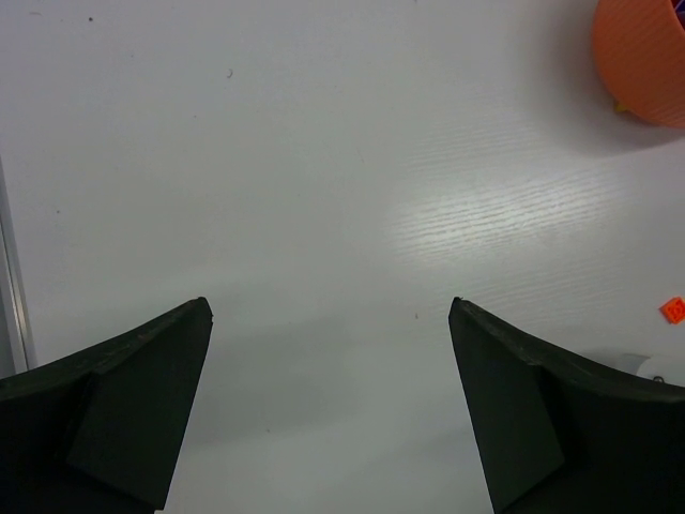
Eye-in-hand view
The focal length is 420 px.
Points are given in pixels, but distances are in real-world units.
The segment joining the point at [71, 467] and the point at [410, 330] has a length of 27cm.
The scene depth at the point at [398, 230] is 33cm.
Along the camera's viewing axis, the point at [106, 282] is 33cm out.
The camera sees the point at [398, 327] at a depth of 33cm.
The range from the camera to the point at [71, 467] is 8cm.
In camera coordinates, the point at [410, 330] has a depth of 33cm.
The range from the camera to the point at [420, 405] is 33cm.
